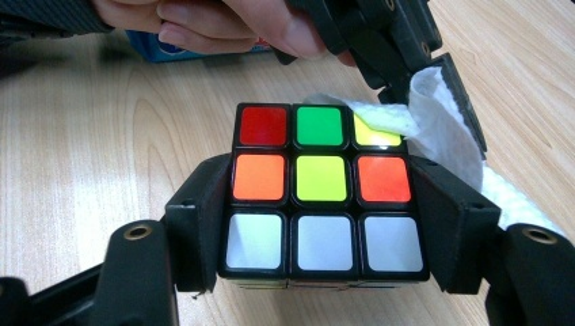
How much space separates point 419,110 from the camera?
0.10 m

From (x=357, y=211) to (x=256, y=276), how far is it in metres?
0.03

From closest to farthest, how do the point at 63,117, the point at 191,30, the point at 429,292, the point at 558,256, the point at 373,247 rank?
the point at 558,256 < the point at 373,247 < the point at 191,30 < the point at 429,292 < the point at 63,117

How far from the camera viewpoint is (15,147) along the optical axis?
6.88 inches

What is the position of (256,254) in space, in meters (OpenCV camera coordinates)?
(-0.007, 0.022, 0.071)

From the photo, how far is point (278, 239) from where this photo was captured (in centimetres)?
7.2

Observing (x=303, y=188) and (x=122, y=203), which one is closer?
(x=303, y=188)

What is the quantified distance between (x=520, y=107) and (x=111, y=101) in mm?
320

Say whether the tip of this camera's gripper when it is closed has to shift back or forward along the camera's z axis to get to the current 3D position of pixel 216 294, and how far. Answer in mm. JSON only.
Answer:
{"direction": "forward", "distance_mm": 41}

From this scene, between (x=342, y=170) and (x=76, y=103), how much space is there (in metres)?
0.20

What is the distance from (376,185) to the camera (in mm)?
80

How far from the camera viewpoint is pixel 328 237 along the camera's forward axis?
73 mm

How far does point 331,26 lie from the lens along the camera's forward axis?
3.33 inches

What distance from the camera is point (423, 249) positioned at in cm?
7.3

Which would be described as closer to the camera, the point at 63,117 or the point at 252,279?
the point at 252,279

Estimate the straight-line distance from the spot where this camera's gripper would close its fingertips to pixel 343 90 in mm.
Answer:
138

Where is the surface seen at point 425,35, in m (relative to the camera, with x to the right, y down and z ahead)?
(0.049, -0.045, 0.105)

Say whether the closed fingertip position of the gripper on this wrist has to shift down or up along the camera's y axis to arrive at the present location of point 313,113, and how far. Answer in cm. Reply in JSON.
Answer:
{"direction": "up", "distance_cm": 2.1}

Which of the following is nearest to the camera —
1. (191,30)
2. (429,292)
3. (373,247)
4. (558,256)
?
(558,256)

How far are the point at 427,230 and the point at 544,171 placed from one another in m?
0.21

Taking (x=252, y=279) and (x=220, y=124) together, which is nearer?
(x=252, y=279)

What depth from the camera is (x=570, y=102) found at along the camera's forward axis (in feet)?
0.85

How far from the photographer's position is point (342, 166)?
0.269 ft

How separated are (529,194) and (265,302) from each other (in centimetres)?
19.8

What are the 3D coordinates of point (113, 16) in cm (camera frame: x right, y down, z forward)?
(-8.0, -6.7, 13.5)

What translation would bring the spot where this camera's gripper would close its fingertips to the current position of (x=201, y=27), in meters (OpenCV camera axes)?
(-0.046, -0.066, 0.016)

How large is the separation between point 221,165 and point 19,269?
5.65 inches
